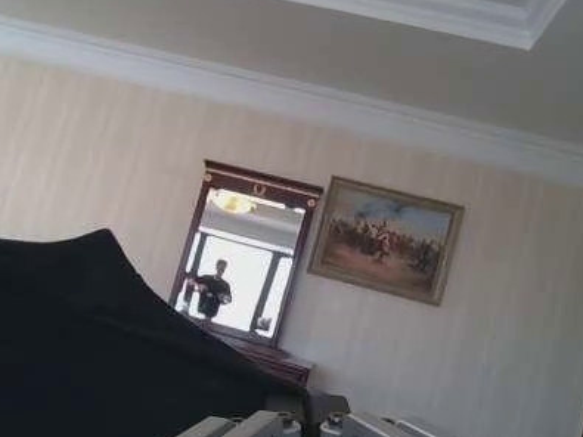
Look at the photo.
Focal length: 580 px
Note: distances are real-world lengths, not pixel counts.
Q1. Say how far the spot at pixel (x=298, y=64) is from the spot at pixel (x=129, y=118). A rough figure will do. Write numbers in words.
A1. one hundred fourteen centimetres

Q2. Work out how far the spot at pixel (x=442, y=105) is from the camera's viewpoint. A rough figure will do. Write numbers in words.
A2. three hundred thirty-six centimetres

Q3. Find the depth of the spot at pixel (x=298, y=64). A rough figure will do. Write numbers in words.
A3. three hundred thirty-two centimetres

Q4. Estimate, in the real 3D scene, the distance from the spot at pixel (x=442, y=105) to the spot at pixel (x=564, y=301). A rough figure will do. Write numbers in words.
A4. one hundred thirty-one centimetres

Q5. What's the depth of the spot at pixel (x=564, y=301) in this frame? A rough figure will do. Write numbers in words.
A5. three hundred twenty-eight centimetres

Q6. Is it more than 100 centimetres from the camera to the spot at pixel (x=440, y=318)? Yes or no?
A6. yes

